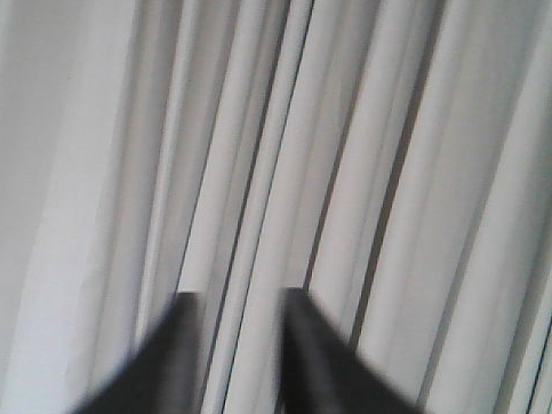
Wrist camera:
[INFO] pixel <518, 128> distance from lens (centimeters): 96.1
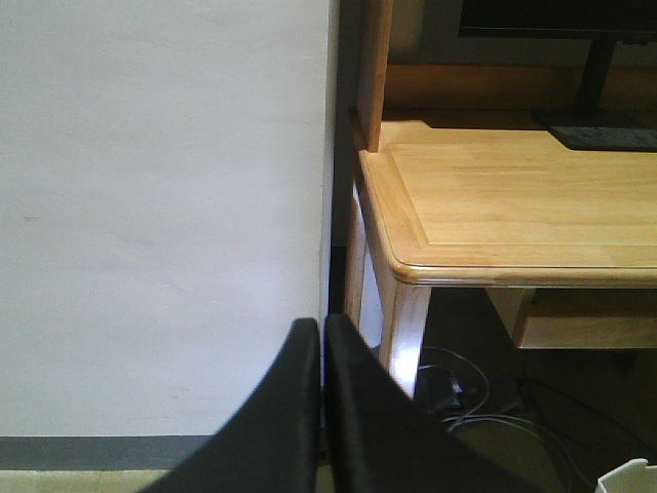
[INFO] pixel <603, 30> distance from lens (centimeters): 75.1
